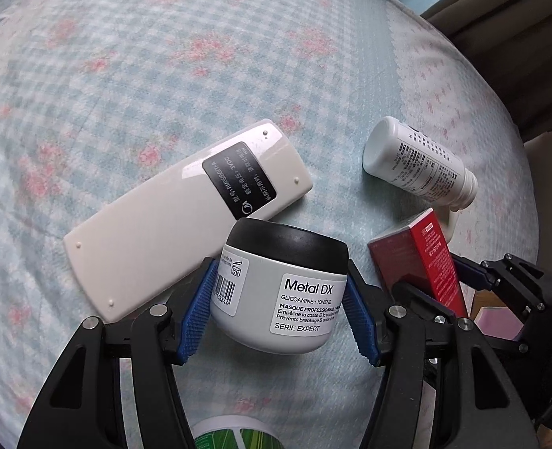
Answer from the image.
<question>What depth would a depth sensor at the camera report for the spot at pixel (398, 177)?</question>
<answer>Around 15.2 cm</answer>
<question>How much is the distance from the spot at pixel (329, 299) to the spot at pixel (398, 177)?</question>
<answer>Around 10.8 cm</answer>
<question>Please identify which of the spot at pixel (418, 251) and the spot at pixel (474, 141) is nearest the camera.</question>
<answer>The spot at pixel (418, 251)</answer>
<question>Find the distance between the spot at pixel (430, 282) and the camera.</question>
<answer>Around 12.8 cm</answer>
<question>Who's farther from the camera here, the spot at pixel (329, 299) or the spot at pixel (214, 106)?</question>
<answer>The spot at pixel (214, 106)</answer>
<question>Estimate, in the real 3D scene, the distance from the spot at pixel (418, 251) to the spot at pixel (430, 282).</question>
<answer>Around 2.3 cm</answer>
